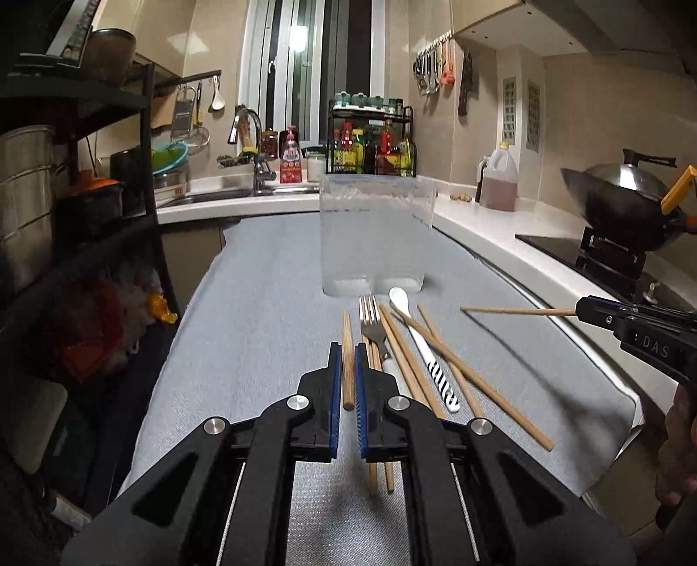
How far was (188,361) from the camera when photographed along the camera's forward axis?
0.227m

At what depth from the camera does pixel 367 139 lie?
1155 millimetres

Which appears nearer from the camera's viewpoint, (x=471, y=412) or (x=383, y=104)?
(x=471, y=412)

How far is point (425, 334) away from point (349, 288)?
128 mm

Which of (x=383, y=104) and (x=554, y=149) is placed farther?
(x=383, y=104)

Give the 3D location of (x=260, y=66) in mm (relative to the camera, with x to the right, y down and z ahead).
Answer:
(-485, -1175, 1041)

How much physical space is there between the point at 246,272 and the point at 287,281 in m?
0.083

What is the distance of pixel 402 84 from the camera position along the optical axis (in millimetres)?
1114

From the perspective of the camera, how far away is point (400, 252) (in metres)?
0.354

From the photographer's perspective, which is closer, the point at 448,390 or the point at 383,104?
the point at 448,390

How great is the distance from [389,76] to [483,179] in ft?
2.715

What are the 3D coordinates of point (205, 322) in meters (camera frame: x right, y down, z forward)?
(-0.174, 0.048, 0.289)

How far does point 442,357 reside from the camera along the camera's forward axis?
253mm

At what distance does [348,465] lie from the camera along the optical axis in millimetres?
151

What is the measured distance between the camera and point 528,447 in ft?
0.480

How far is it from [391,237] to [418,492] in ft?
1.047

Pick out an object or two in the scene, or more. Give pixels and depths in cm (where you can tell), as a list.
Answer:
- white spoon (417,340): 27.1 cm
- white-handled fork (372,322): 29.3 cm
- wooden chopstick (346,344)
- dark shelf rack (150,160): 57.5 cm
- clear plastic container (374,237)
- grey mat (262,331): 28.2 cm

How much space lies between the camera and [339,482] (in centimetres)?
13.8
